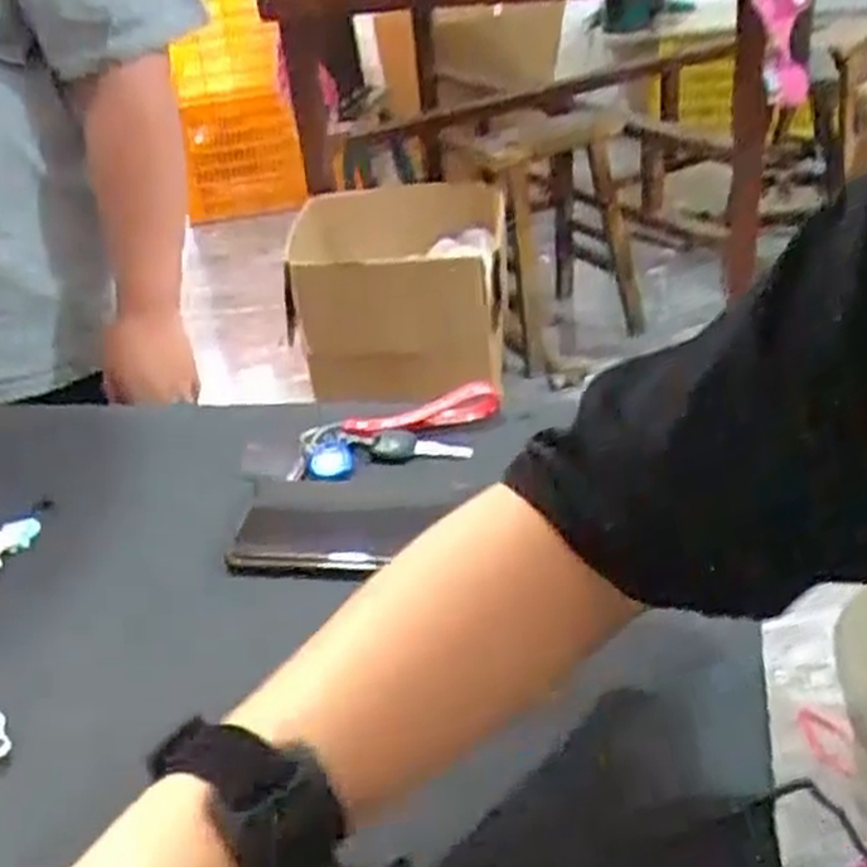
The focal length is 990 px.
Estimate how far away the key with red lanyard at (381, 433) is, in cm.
62.7
